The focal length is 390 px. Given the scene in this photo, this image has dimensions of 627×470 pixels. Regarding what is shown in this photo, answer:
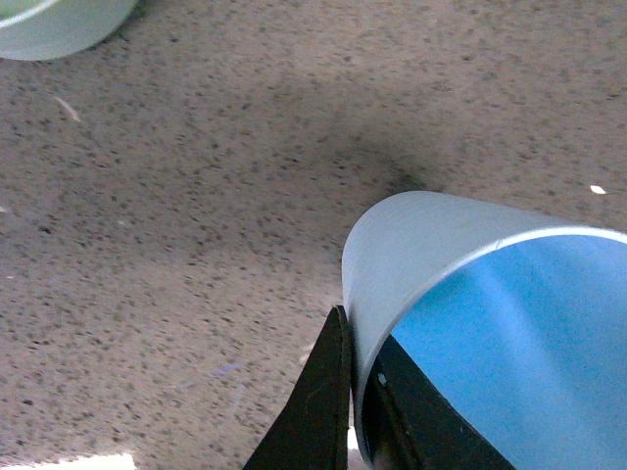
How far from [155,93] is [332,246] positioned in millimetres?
101

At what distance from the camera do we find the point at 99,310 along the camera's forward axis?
0.541ft

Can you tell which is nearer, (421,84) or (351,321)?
(351,321)

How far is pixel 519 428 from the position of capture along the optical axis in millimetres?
110

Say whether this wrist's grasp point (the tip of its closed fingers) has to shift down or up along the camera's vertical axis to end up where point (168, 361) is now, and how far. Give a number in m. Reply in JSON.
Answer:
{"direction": "down", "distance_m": 0.031}

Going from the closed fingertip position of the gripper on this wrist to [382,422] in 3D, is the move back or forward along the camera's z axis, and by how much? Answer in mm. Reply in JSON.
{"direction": "back", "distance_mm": 30}

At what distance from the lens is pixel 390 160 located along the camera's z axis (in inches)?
6.84

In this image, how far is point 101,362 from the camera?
0.541ft

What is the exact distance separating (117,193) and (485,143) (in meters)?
0.164

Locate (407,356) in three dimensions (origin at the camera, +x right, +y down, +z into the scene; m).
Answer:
(0.019, 0.024, 0.079)

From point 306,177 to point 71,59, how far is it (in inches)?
4.39

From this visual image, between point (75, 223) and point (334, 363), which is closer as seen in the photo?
point (334, 363)

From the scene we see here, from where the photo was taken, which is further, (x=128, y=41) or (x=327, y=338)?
(x=128, y=41)

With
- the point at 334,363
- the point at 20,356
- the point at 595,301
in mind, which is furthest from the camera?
the point at 20,356

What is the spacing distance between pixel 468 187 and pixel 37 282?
0.628 feet

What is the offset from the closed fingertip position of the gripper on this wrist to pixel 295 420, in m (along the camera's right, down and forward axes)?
(-0.012, 0.008, -0.039)

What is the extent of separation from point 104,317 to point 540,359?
165mm

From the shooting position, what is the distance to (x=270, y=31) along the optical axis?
0.170 meters

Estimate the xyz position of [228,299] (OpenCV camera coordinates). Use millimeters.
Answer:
(-36, 25, 169)

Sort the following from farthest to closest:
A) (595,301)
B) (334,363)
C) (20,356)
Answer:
(20,356), (595,301), (334,363)

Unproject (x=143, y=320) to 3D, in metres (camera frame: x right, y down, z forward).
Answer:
(-0.072, 0.034, 0.166)

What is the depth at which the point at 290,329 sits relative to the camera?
17.0cm

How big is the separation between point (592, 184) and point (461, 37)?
9.1 cm

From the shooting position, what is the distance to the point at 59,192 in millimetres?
164

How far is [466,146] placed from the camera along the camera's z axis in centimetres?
17.7

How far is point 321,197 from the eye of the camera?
0.562 ft

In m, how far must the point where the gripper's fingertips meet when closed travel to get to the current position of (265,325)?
0.076
